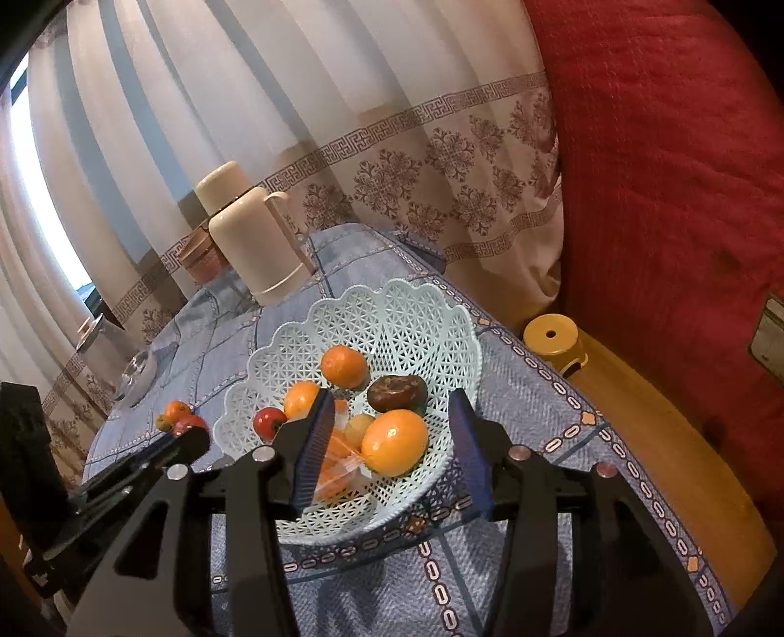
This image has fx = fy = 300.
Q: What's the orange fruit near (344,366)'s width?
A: 4.1 cm.
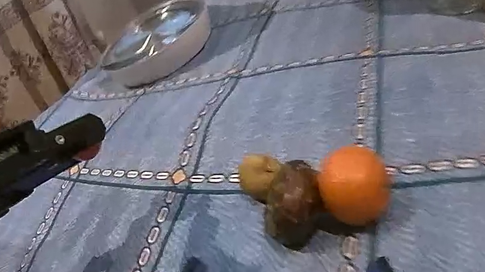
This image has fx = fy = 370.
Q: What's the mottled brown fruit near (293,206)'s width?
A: 2.6 cm.
